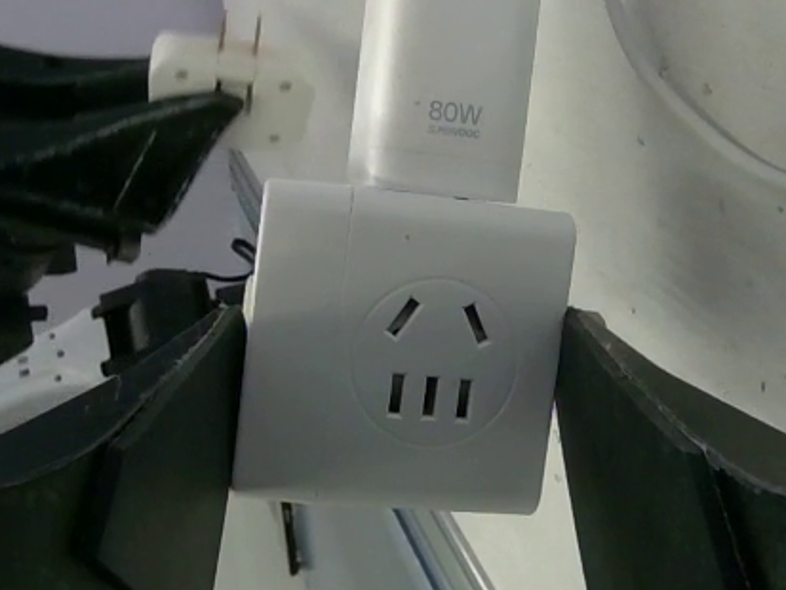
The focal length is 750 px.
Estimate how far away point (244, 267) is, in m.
0.934
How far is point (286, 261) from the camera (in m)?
0.130
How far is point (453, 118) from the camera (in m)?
0.138
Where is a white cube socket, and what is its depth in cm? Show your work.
Pixel: (406, 313)
Edge pixels: (381, 504), (420, 194)
Apparent span = √((420 − 381)² + (504 − 194)²) = 312 px
Actual span ≈ 5.5 cm
Distance = focal length × actual span ÷ apparent span = 750 × 5.5 ÷ 312 = 13.2 cm
